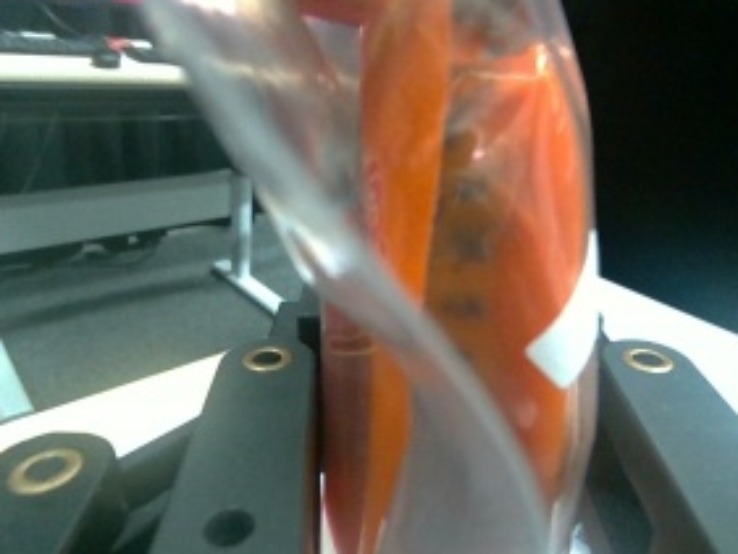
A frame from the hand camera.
What distance is the surface at (718, 515) from the camera at, in centimetres? A rough figure will do.
Around 5 centimetres.
From the camera's point of view, which is nearer: the bag near (466, 240) or the surface at (237, 282)?
The closer one is the bag near (466, 240).
Which one is less deep in the scene, the surface at (77, 303) or the surface at (639, 518)?
It's the surface at (639, 518).
I'm checking: the surface at (38, 253) further than 460 centimetres from the camera? True or false?
False
Tell me the distance from the camera to the surface at (563, 392). (in centimetres) A rough figure will do.
Looks like 7 centimetres.
How far would I have to move to get from the bag near (466, 240) to the surface at (563, 392) in a straight line, in centimetres? A rough figure will do.
About 2 centimetres, straight-line.
Please tell me the depth of the surface at (547, 124) as seen from the camera. (in centimetres) A rough figure will do.
7 centimetres from the camera.
